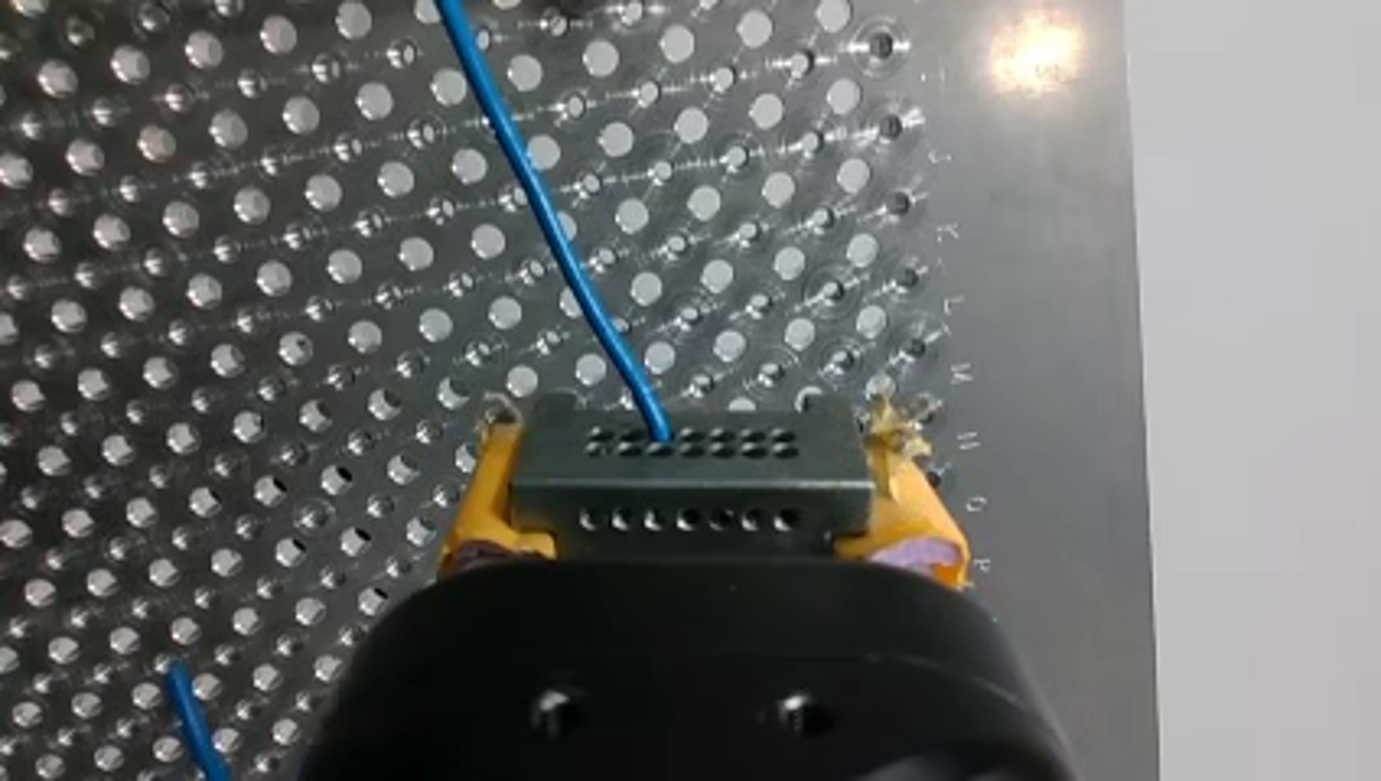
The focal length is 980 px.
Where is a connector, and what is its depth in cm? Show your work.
Pixel: (685, 502)
Opposite edges: (513, 475), (871, 480)
Size in the image = sqrt((871 - 513)^2 + (480 - 475)^2) = 358 px
True size ≈ 4.5 cm
Depth = focal length * true size / size in the image = 980 * 4.5 / 358 = 12.3 cm
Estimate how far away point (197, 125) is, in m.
0.26
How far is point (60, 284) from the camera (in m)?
0.28
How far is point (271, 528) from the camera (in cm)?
29.7
